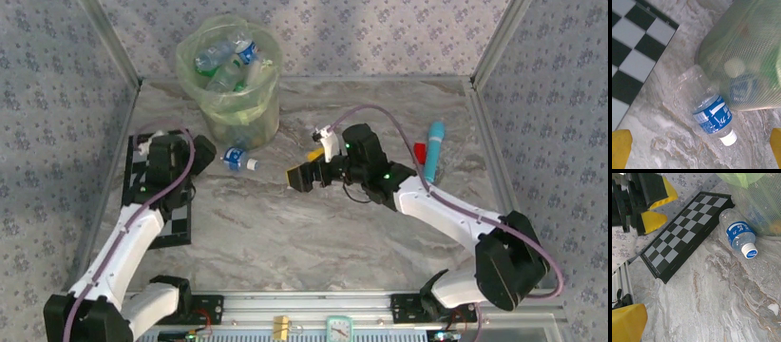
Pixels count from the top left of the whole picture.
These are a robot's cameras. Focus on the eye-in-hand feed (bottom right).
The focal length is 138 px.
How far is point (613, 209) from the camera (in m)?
0.220
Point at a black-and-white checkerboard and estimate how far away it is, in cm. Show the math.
Pixel: (681, 240)
Edges: (651, 271), (719, 194)
Apparent size = √((719 - 651)² + (271 - 194)²) = 103 px
Physical size ≈ 35.4 cm
Distance from the camera = focal length · physical size / apparent size = 138 · 35.4 / 103 = 47.4 cm
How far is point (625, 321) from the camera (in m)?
0.074
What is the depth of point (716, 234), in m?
0.443
